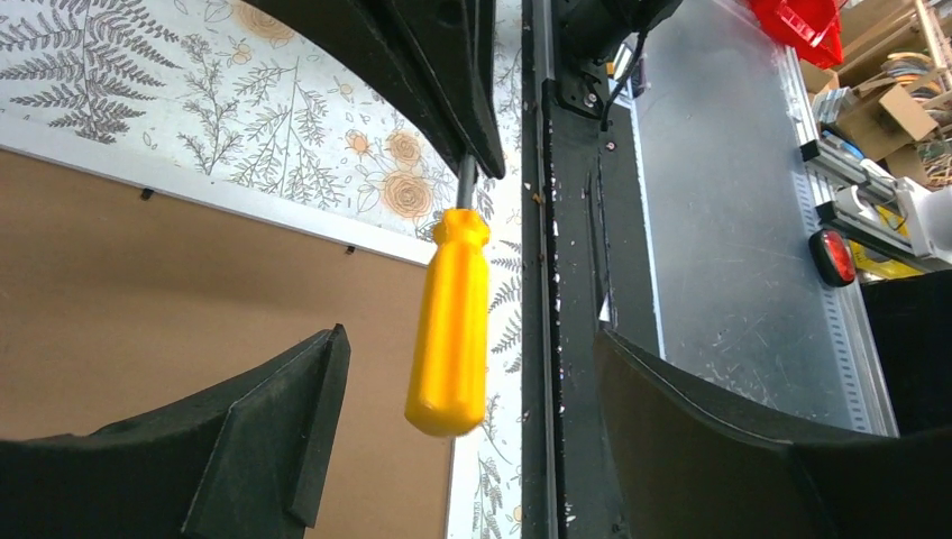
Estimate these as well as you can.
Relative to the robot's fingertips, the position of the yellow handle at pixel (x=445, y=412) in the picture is lower.
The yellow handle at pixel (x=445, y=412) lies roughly 0.050 metres from the fingertips.
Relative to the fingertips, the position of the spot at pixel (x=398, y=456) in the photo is lower.
